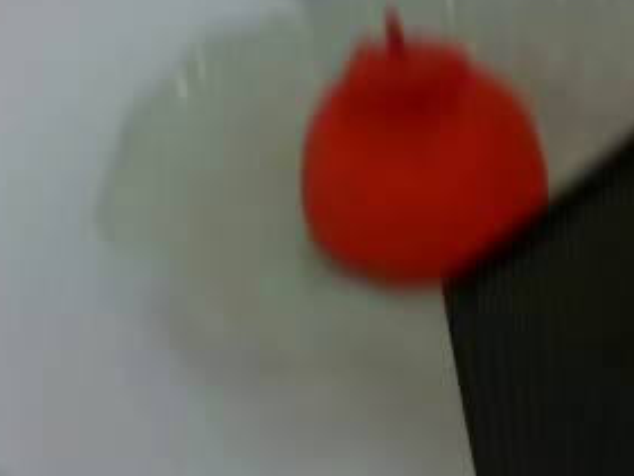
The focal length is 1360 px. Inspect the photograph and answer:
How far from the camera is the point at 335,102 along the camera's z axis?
47.6 cm

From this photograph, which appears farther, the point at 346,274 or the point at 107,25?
the point at 107,25

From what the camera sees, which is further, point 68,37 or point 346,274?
point 68,37

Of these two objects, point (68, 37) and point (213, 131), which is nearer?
point (213, 131)

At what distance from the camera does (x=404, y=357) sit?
0.451 meters

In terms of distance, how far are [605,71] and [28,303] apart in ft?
0.767

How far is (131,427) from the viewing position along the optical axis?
1.485 feet

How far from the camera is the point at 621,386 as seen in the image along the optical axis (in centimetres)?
26.5

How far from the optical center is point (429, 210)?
456 mm

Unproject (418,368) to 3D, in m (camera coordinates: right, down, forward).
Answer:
(0.033, 0.043, 0.446)

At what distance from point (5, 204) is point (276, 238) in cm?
14.4

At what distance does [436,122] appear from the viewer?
0.459 m

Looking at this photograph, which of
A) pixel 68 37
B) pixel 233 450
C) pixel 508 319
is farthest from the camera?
pixel 68 37

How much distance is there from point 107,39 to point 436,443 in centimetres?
35.5

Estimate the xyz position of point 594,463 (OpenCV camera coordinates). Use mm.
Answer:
(57, 47, 286)

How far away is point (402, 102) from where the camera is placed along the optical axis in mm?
460

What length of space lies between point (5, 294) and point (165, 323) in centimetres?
7.6

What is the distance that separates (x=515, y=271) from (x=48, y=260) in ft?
0.910

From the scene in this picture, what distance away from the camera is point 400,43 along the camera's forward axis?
46.3 cm

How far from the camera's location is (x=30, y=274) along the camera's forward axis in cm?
53.8

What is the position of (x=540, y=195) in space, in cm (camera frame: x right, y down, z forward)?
(7.8, -1.5, 47.8)

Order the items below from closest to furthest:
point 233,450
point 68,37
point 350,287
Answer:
point 233,450 → point 350,287 → point 68,37

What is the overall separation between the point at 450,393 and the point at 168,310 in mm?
119
